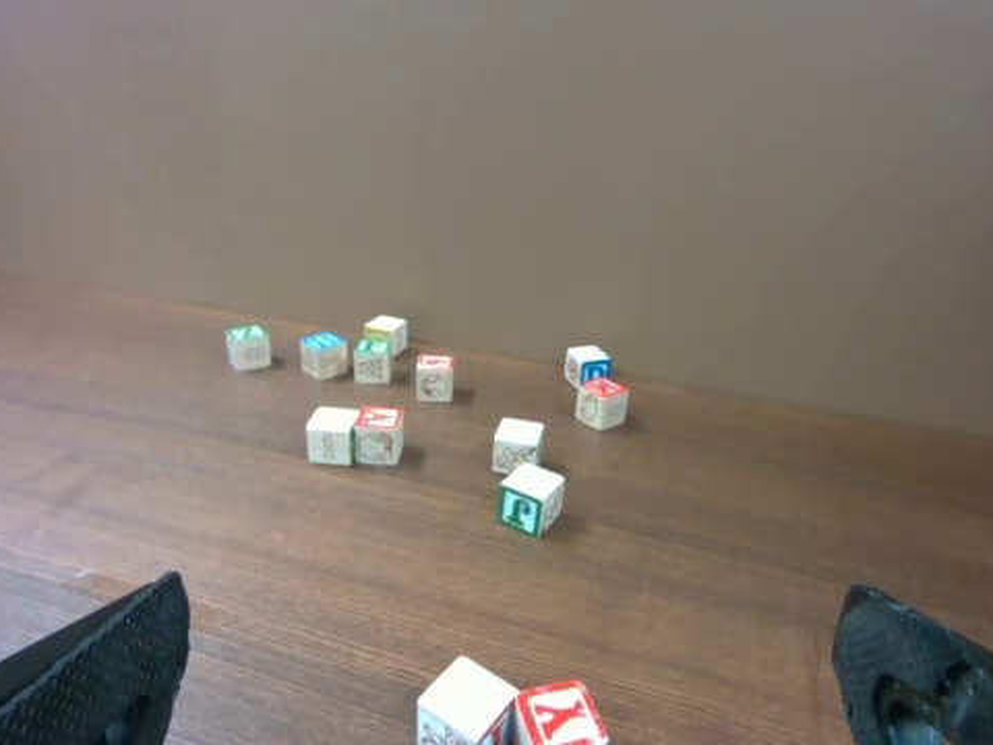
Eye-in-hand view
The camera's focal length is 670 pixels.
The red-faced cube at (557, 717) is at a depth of 0.262 metres.
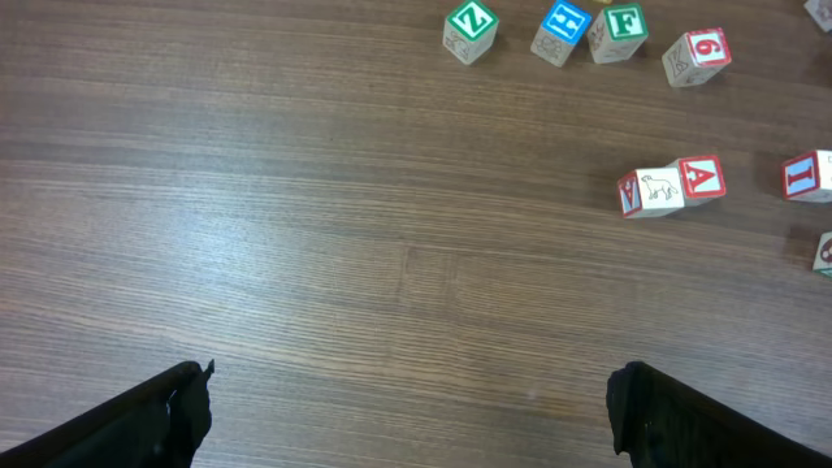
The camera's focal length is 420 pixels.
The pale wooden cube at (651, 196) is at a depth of 0.289 metres.
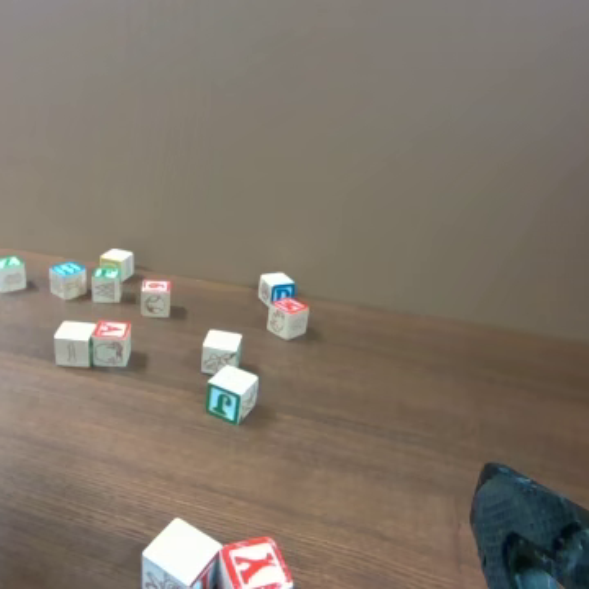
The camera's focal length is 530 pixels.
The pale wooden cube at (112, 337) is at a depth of 0.457 metres.
